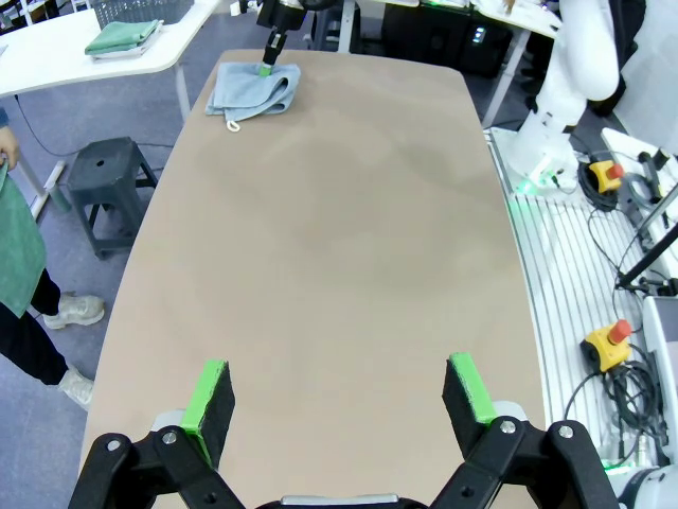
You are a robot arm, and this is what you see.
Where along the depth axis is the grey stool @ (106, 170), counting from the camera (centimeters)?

121.7cm

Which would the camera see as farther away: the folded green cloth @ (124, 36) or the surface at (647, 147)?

the surface at (647, 147)

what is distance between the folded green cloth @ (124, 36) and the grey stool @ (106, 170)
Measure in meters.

0.577m

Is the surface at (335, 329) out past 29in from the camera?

no

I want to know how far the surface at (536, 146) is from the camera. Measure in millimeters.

792mm

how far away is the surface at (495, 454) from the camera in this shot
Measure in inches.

3.4in

